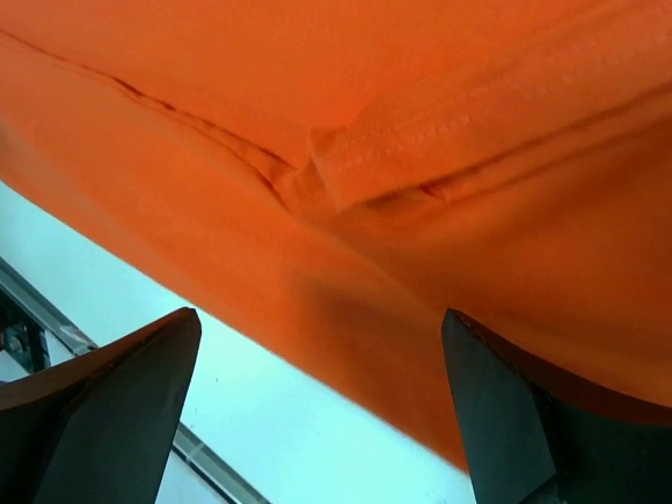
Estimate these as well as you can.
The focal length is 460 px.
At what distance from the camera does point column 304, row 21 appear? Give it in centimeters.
That's 16.7 centimeters.
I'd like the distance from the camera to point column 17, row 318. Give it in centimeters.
Estimated at 44.3 centimeters.
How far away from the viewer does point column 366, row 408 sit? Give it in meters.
I'd say 0.212 meters.
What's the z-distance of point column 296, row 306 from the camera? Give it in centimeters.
Maybe 21.5 centimeters.
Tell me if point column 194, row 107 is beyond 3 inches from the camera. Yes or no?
yes
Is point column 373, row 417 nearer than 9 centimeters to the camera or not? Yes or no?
no
